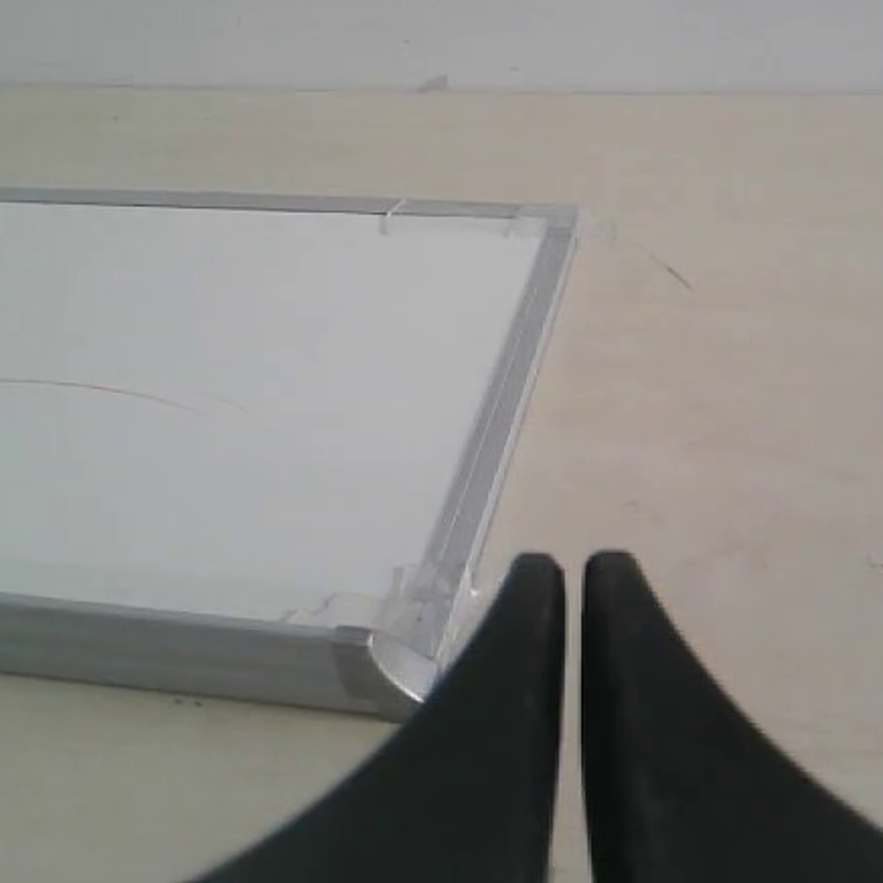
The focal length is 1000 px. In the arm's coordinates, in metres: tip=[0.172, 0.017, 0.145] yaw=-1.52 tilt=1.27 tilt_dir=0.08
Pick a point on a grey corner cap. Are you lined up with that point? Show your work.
Grey corner cap: pixel (395, 649)
Where the gripper would land if it went straight down: below the image
Error right in the image: about -0.065 m
Error up in the image: about 0.106 m
Image right, in the arm's axes = (cos(yaw), sin(yaw)) = (cos(-1.52), sin(-1.52)) = (0.051, -0.999)
Image up, in the arm's axes = (-sin(yaw), cos(yaw)) = (0.999, 0.051)
Move = error right * image right + error up * image up = -0.065 * (0.051, -0.999) + 0.106 * (0.999, 0.051) = (0.103, 0.070) m
Target = tip + move = (0.172, 0.017) + (0.103, 0.070) = (0.275, 0.087) m
Length of the move = sqrt(0.103^2 + 0.070^2) = 0.125 m
Lined up (within 0.02 m)? 0.125 >= 0.02, so no
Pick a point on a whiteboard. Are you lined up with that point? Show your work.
Whiteboard: pixel (203, 397)
Where the gripper would land if it went straight down: below the image
Error right in the image: about -0.170 m
Error up in the image: about 0.251 m
Image right, in the arm's axes = (cos(yaw), sin(yaw)) = (cos(-1.52), sin(-1.52)) = (0.051, -0.999)
Image up, in the arm's axes = (-sin(yaw), cos(yaw)) = (0.999, 0.051)
Move = error right * image right + error up * image up = -0.170 * (0.051, -0.999) + 0.251 * (0.999, 0.051) = (0.242, 0.183) m
Target = tip + move = (0.172, 0.017) + (0.242, 0.183) = (0.414, 0.200) m
Length of the move = sqrt(0.242^2 + 0.183^2) = 0.303 m
Lined up (within 0.02 m)? 0.303 >= 0.02, so no
